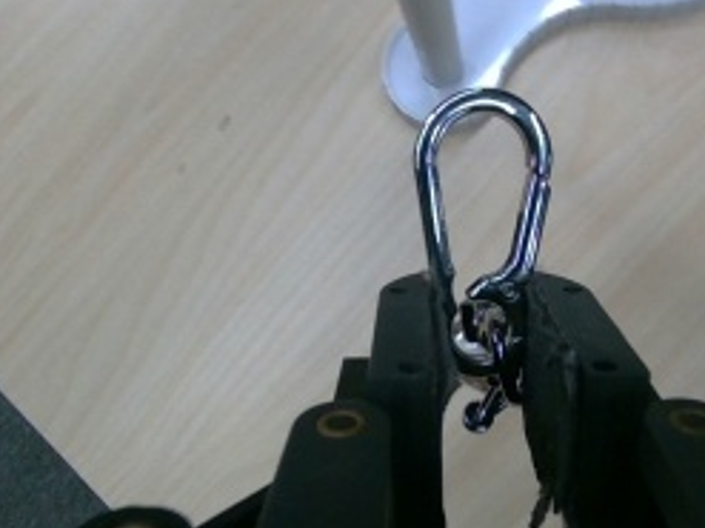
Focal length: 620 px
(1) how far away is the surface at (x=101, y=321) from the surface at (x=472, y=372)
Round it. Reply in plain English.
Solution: My estimate is 28 cm.
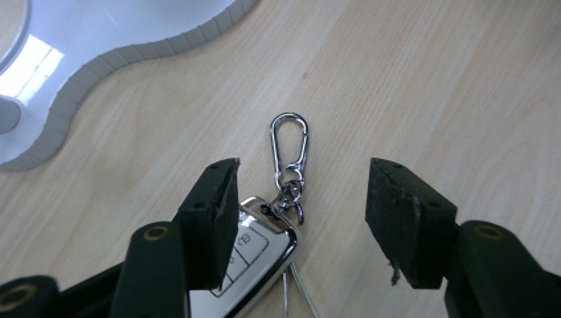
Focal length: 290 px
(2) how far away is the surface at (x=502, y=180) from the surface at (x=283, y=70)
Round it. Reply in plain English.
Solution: My estimate is 14 cm.
